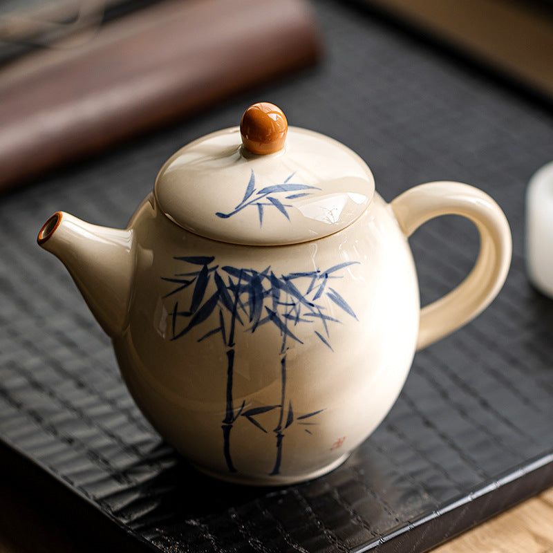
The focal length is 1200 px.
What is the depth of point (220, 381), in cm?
34.6
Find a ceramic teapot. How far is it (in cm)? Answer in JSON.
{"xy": [273, 296], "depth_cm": 33.9}
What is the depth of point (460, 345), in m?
0.46
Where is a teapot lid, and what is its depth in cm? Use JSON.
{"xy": [264, 183], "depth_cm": 34.5}
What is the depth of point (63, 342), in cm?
46.1
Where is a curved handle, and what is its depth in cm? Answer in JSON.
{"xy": [486, 260], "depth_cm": 38.2}
